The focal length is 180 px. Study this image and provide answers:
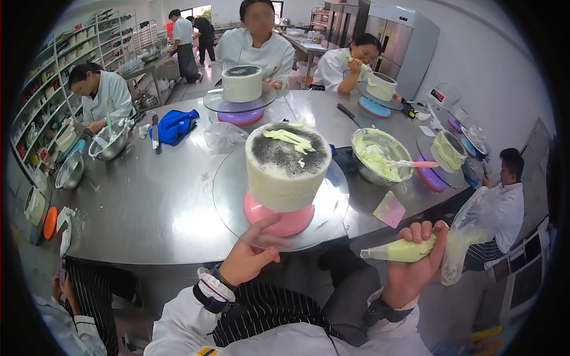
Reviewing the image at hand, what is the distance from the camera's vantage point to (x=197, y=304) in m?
0.260

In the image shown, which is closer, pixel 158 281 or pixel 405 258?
pixel 405 258

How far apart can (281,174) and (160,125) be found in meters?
0.642

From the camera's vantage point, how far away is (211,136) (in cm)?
54.0

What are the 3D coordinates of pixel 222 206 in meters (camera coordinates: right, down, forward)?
(-0.161, 0.063, 0.455)

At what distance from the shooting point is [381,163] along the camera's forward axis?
51.4cm

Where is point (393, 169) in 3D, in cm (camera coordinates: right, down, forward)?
(39.2, -4.8, 56.6)

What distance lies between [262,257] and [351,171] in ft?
1.357

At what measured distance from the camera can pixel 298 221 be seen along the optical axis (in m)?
0.419

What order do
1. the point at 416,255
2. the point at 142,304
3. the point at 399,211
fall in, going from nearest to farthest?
the point at 416,255
the point at 399,211
the point at 142,304

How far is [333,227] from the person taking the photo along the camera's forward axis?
446 millimetres

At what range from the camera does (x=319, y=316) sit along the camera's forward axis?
0.474 metres

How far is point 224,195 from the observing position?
47.5 centimetres

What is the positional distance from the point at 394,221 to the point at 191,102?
3.365ft

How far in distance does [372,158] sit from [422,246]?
0.399 meters

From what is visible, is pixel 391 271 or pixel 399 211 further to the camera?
pixel 399 211

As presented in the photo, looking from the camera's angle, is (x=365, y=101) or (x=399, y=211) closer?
(x=399, y=211)

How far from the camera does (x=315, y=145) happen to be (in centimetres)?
31.4

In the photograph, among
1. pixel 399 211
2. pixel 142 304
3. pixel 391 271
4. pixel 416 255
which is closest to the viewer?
pixel 416 255

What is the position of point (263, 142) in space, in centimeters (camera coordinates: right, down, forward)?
(-3.4, -6.8, 30.8)

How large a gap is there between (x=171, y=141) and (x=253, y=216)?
0.439 metres

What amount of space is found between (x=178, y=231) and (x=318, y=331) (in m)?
0.421

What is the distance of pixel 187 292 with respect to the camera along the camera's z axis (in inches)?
11.03
